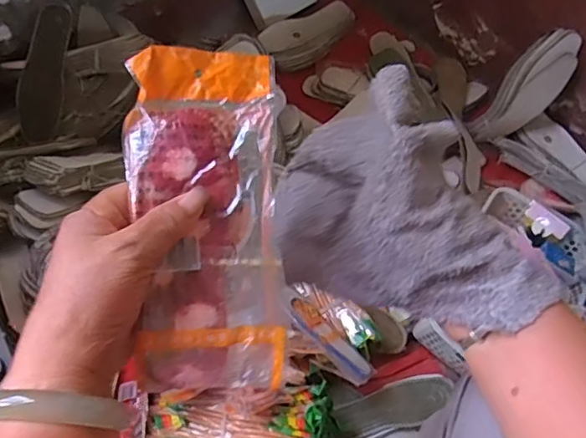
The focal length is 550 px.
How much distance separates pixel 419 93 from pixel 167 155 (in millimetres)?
797

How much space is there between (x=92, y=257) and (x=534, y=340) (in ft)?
0.815

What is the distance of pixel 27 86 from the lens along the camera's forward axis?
0.864 meters

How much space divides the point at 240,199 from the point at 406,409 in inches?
21.85

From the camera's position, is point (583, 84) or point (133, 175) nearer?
point (133, 175)

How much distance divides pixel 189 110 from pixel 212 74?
1.03 inches

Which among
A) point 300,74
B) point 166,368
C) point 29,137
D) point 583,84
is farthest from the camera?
point 300,74

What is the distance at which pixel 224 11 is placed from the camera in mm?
1206

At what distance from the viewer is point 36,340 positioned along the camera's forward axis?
0.876 ft

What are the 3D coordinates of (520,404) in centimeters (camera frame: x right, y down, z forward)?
(13.1, 10.7, 31.7)

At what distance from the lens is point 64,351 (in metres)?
0.263

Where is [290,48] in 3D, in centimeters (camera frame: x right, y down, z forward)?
(-0.6, -36.7, 118.6)

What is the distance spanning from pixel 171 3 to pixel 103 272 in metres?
0.947

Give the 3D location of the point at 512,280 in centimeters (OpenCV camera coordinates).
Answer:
(13.0, 3.7, 32.7)

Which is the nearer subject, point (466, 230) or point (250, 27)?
point (466, 230)

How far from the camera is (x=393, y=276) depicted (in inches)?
14.34

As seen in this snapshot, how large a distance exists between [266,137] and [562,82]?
869 mm

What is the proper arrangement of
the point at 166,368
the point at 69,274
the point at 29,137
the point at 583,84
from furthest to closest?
1. the point at 583,84
2. the point at 29,137
3. the point at 166,368
4. the point at 69,274

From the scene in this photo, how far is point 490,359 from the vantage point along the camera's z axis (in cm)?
33.2

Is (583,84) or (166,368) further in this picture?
(583,84)

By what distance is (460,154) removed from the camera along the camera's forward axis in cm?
101.5

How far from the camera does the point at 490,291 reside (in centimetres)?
33.1

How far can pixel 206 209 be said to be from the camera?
0.323 m
